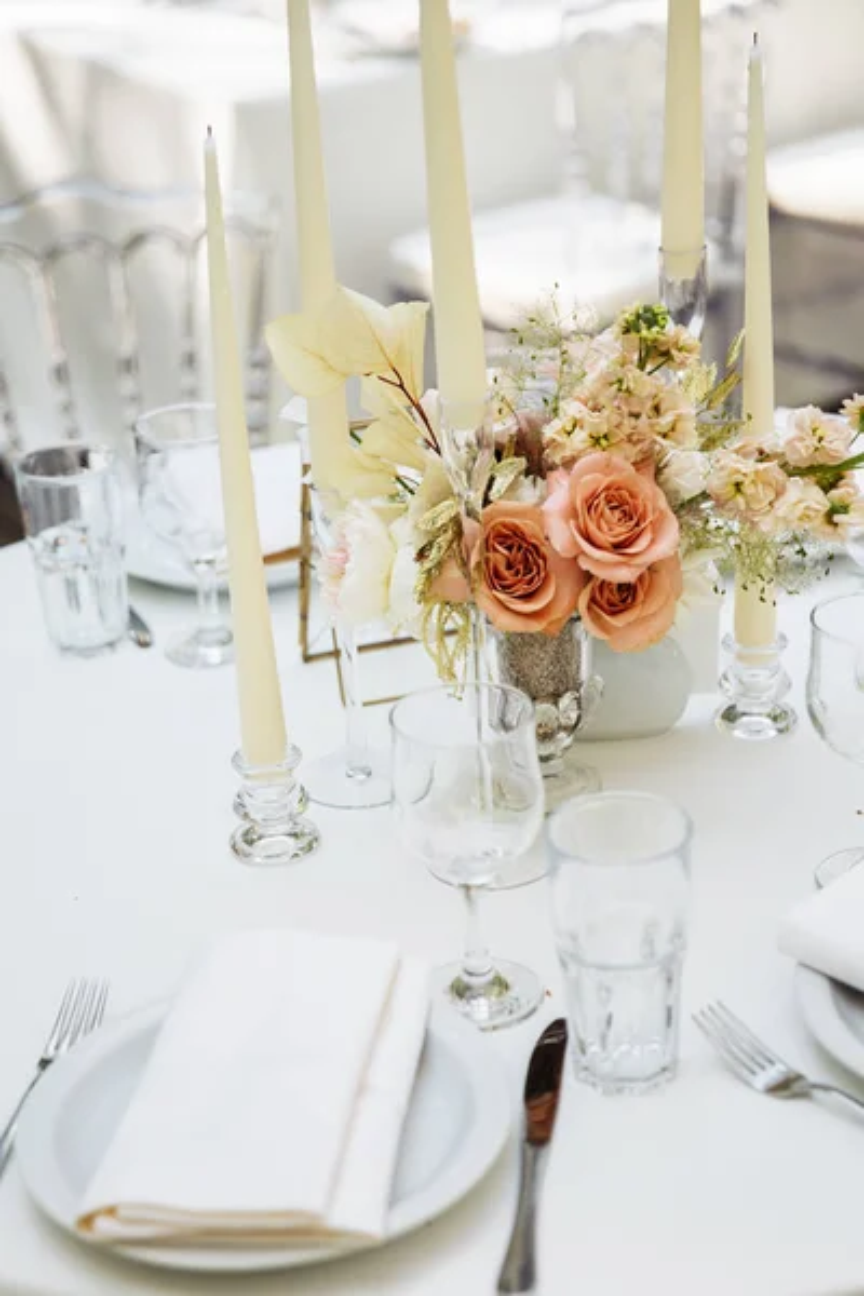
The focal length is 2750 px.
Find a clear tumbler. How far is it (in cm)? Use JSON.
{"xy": [621, 934], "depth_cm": 135.4}
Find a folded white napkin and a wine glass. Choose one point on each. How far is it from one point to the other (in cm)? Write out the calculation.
Folded white napkin: at (271, 1096), depth ≈ 130.4 cm
Wine glass: at (469, 819), depth ≈ 139.7 cm
Gap across the image ≈ 15.8 cm
Depth gap = 139.7 - 130.4 = 9.3 cm
Straight-line distance = sqrt(gap across the image^2 + depth gap^2) = sqrt(15.8^2 + 9.3^2) = 18.3 cm
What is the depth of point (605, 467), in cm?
152.3
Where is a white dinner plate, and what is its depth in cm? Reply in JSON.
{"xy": [422, 1165], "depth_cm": 129.6}
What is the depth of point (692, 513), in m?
1.579
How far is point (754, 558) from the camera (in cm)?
159.1
